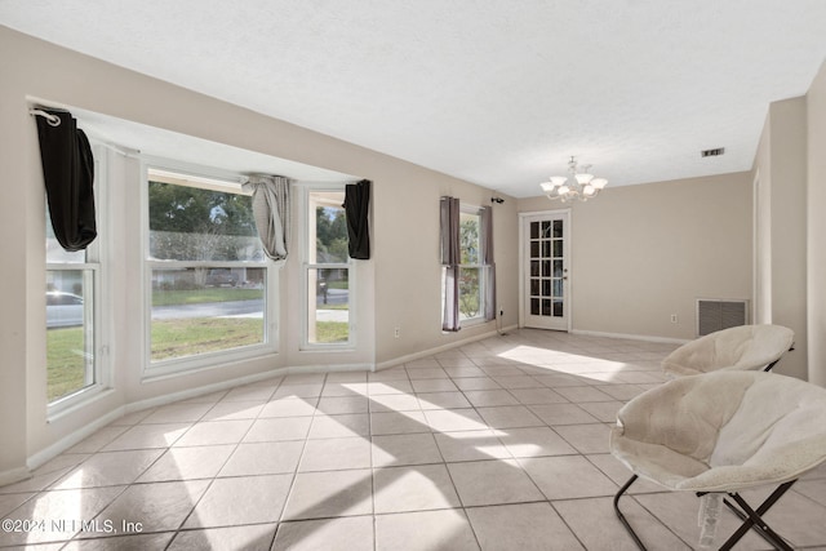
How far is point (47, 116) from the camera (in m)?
2.090
